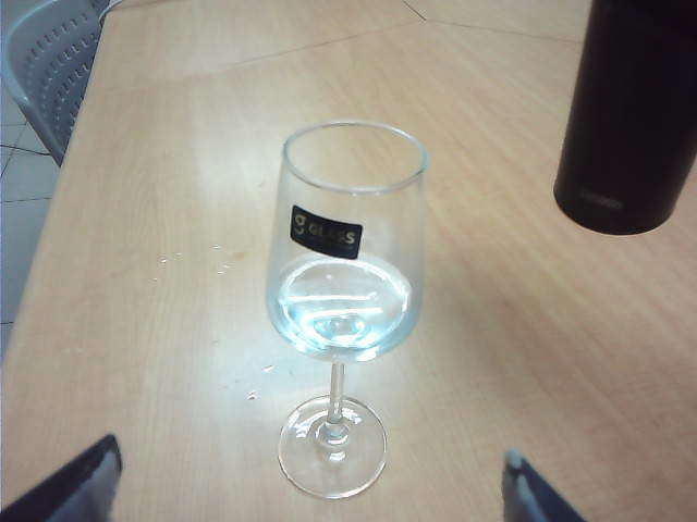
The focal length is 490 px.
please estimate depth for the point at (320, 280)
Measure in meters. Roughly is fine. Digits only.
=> 0.20
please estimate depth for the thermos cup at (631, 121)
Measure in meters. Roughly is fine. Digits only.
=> 0.21
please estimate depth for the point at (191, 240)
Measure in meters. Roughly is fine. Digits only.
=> 0.49
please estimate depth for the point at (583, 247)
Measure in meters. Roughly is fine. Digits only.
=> 0.53
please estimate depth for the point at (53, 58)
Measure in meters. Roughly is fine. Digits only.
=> 0.82
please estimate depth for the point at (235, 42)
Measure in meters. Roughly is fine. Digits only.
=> 0.94
